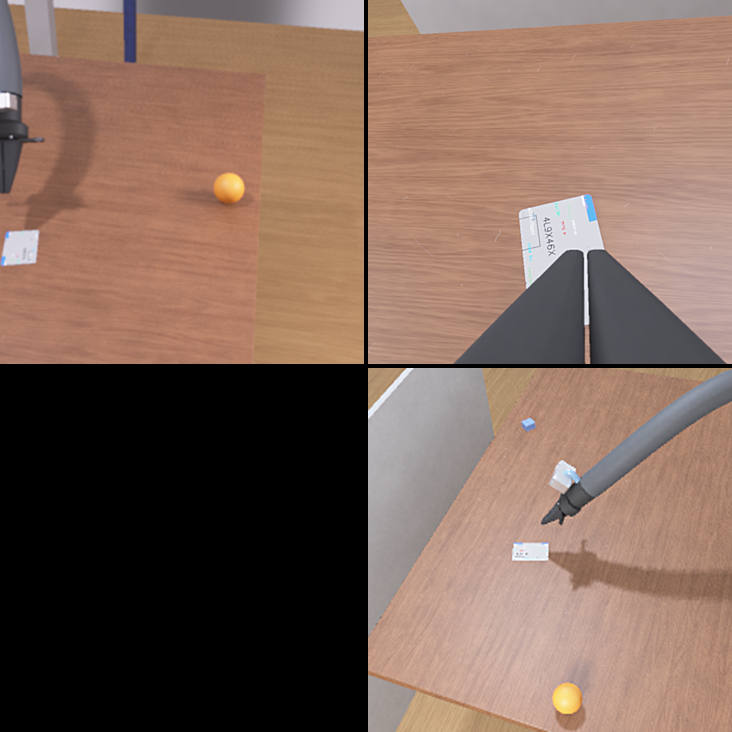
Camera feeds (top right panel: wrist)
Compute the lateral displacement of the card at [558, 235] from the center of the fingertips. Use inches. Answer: 0.7 in left
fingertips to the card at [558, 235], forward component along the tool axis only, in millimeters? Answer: 96 mm
